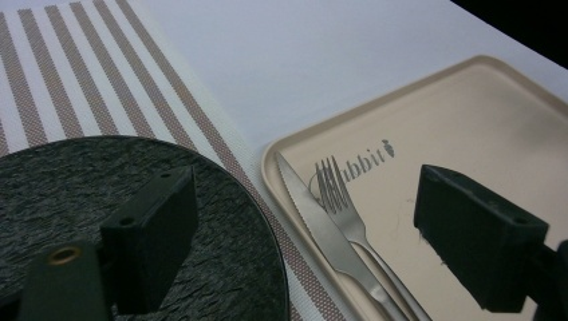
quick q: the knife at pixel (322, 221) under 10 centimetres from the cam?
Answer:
Nope
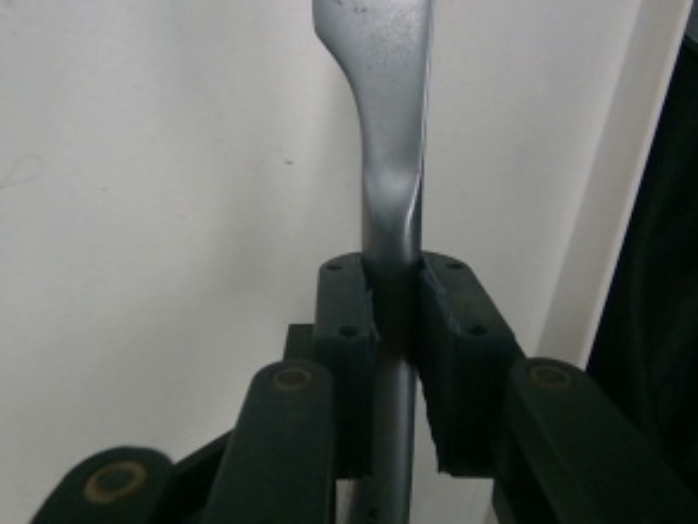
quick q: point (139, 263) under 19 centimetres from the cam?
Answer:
Yep
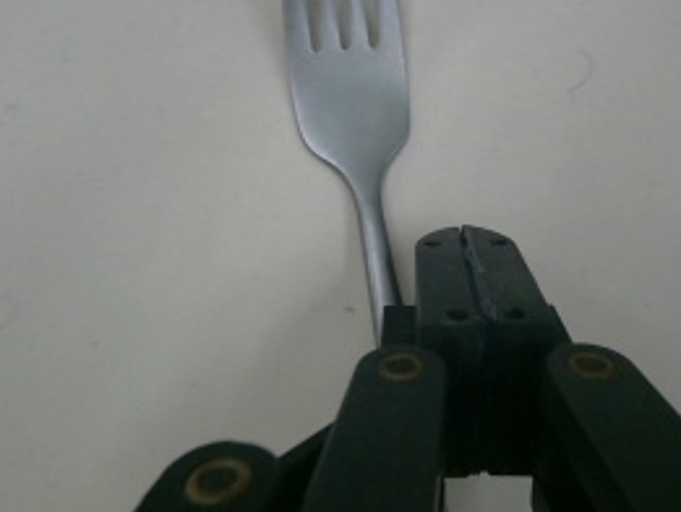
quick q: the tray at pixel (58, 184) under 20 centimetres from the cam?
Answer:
Yep
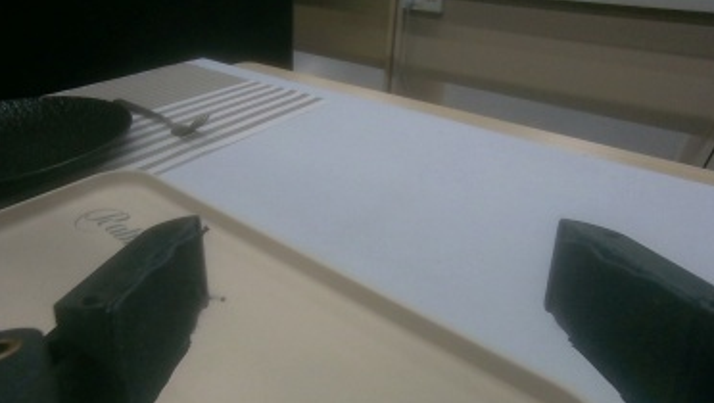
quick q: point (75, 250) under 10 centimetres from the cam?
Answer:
Nope
